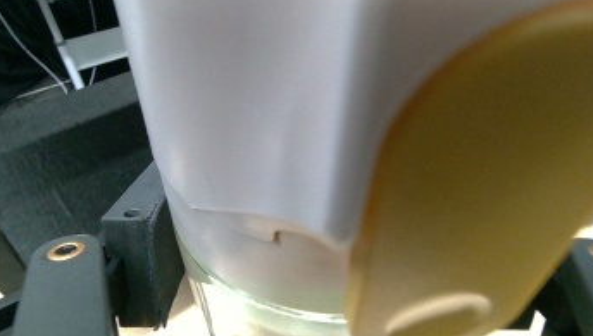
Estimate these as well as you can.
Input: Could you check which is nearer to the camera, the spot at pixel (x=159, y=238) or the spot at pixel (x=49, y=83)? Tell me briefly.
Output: It looks like the spot at pixel (x=159, y=238) is nearer.
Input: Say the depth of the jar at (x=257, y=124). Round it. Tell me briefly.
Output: Somewhere near 0.05 m.
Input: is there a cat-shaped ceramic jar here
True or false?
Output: False
